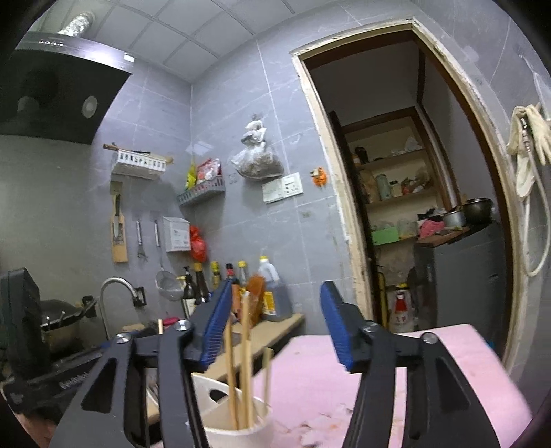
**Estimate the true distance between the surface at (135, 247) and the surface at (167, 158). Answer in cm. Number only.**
43.2

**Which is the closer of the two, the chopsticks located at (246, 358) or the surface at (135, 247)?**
chopsticks located at (246, 358)

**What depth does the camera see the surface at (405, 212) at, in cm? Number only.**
170.3

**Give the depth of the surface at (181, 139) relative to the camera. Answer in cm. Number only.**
109.4

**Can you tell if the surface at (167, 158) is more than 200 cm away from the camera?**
no

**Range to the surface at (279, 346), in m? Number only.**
0.644

